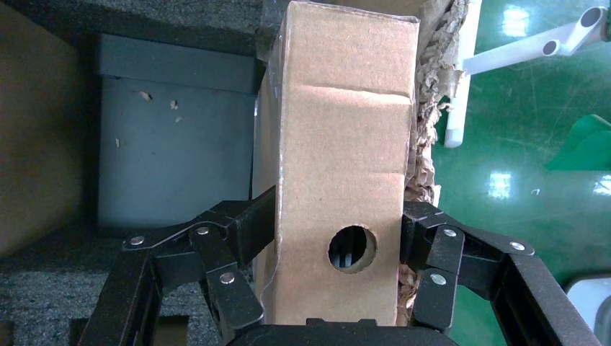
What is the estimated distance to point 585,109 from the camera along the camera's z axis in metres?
1.255

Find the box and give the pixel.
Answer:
(338, 143)

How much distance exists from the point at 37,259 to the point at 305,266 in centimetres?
27.0

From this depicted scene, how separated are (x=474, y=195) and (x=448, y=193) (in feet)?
0.395

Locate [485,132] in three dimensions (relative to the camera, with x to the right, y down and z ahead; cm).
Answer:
(66.7, -16.6, 117.2)

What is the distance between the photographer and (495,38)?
3.607 feet

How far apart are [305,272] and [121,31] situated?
0.280 metres

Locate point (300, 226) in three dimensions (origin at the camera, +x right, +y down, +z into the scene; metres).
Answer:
(-0.003, 0.019, 0.121)

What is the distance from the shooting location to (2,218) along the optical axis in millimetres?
260

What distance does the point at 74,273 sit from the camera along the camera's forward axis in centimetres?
25.0

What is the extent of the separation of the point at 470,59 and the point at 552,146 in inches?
22.26

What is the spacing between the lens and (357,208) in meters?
0.124

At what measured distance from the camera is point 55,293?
0.809ft

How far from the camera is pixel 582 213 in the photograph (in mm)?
1366

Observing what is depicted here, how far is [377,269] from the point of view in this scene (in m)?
0.128

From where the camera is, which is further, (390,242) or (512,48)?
(512,48)

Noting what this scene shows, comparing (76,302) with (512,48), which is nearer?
(76,302)

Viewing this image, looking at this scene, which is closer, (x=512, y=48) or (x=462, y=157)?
(x=512, y=48)
